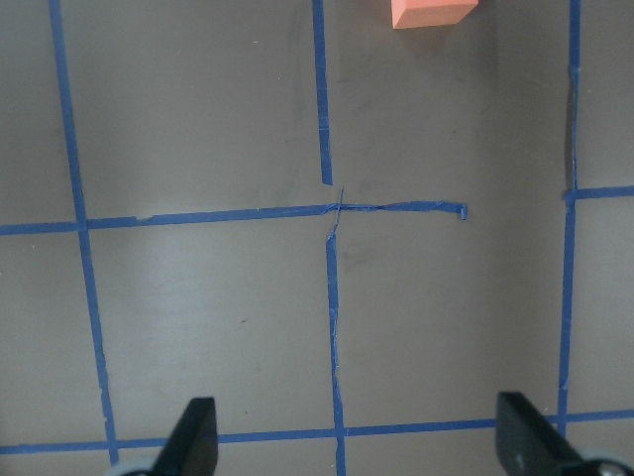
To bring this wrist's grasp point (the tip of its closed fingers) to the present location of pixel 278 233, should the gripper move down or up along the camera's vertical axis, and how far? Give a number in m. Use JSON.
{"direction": "up", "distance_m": 0.062}

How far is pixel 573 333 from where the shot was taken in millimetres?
473

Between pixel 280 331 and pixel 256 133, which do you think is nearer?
pixel 256 133

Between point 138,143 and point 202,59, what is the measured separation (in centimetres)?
10.0

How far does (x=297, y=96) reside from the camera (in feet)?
1.420

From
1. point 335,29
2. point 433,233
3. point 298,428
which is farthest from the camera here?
point 298,428

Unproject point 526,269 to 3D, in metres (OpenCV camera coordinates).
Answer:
(0.208, 0.031, 0.462)

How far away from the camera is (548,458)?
0.111m

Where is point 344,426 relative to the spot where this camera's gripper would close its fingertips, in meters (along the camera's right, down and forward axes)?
(0.015, 0.143, 0.330)

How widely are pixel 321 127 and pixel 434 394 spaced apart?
29.8 centimetres

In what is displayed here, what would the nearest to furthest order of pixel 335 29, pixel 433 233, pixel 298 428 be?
pixel 335 29 < pixel 433 233 < pixel 298 428

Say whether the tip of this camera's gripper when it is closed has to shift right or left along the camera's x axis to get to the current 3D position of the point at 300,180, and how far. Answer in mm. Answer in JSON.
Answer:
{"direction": "left", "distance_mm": 30}

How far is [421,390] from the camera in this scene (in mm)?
483

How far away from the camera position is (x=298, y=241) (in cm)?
45.6

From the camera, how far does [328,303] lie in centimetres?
46.7

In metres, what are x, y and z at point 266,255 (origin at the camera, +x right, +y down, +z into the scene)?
(-0.052, 0.017, 0.458)

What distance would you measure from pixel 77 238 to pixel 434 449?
429 millimetres

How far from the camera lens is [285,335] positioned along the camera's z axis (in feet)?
1.550

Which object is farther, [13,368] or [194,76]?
[13,368]

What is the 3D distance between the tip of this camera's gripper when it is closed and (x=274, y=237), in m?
0.306

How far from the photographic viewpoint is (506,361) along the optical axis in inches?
18.83

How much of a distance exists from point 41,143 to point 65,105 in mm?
44

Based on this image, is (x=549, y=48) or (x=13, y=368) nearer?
(x=549, y=48)

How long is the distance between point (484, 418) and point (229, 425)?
27.2 centimetres

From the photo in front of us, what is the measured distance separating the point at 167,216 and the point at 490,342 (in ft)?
1.148

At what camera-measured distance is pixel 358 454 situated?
1.626 ft

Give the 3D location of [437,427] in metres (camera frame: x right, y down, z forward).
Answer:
(0.126, 0.202, 0.491)
